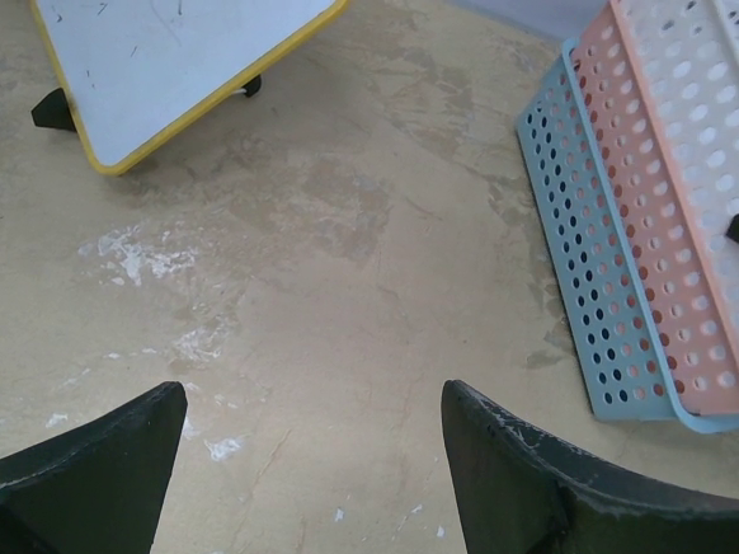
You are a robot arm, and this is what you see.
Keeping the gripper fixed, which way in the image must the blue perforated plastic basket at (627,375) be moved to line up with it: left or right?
left
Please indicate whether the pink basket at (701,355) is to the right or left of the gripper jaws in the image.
right
